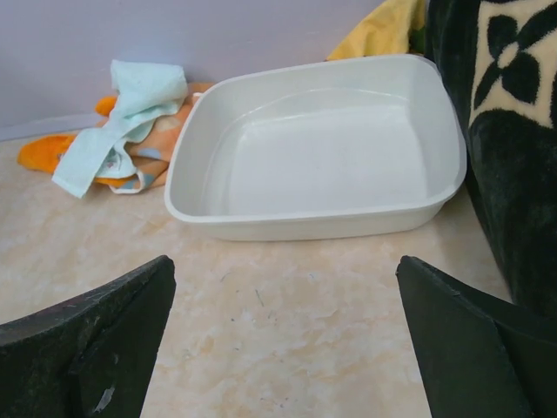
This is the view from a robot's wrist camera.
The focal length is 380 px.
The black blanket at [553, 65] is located 9.0 inches from the end effector's fingertips.
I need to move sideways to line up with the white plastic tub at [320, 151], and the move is 1.5 inches to the right.
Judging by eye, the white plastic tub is 21.8 inches from the camera.
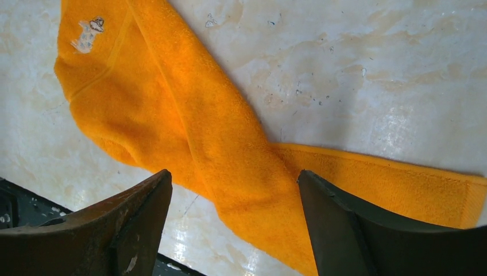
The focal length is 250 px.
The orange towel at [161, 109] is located 5.5 inches from the end effector's fingertips.
